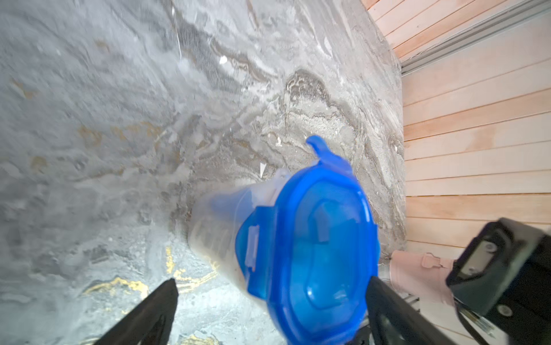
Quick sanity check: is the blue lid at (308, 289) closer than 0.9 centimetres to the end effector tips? No.
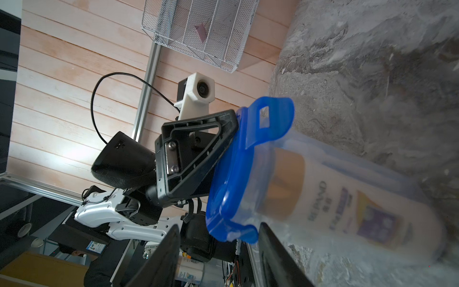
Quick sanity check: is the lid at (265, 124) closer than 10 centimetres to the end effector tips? Yes.
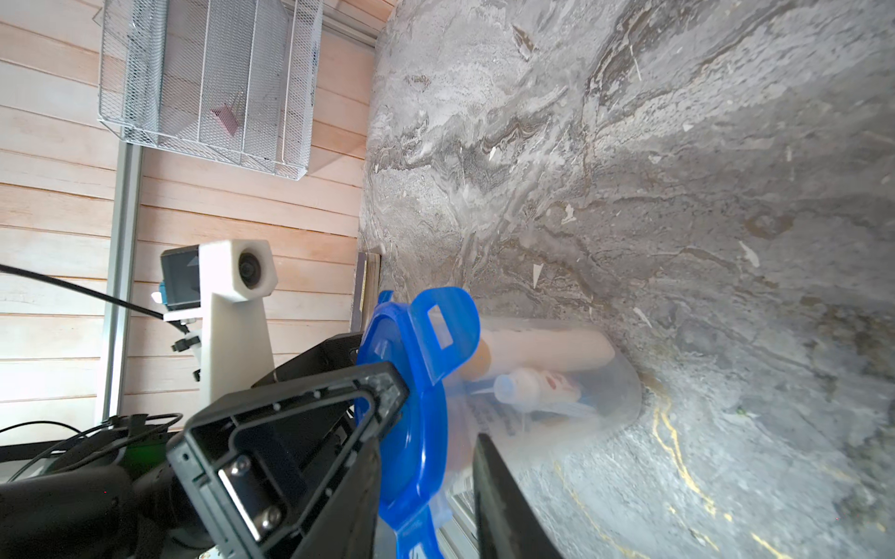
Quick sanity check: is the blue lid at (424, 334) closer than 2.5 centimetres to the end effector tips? No.
